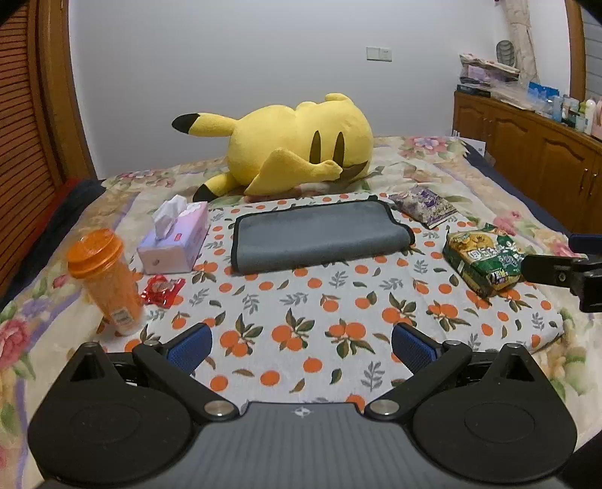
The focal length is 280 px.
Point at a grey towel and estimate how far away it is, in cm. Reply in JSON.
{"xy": [320, 235], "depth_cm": 47.5}
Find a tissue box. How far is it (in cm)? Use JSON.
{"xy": [175, 241], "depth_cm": 40.9}
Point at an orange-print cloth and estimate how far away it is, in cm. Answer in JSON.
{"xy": [301, 301], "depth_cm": 37.6}
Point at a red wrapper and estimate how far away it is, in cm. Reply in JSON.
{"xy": [164, 290], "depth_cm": 38.3}
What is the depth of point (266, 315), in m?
0.359
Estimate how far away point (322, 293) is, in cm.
38.7
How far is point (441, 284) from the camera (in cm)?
38.4
